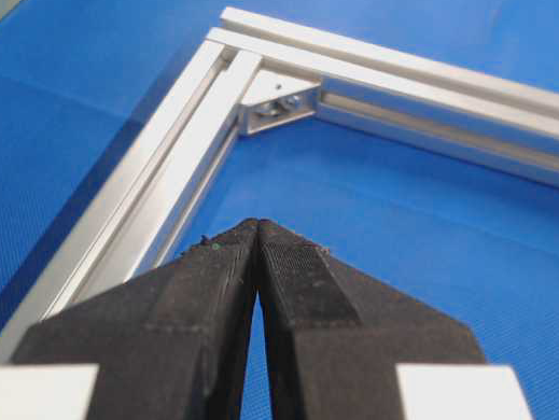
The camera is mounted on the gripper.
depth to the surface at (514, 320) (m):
0.256
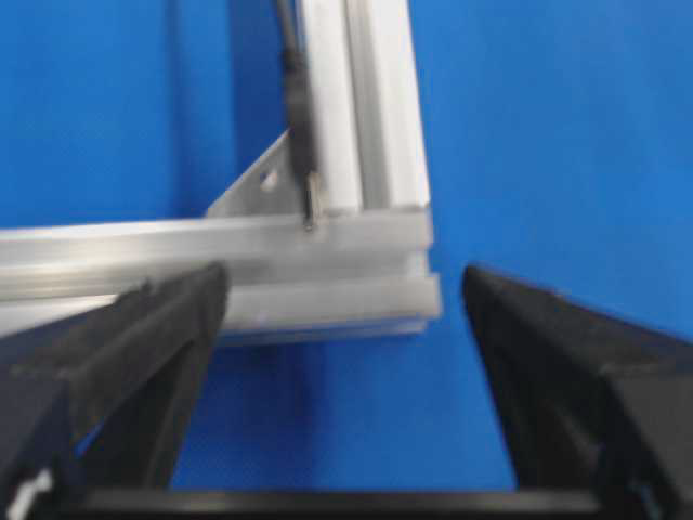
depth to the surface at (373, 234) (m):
0.166
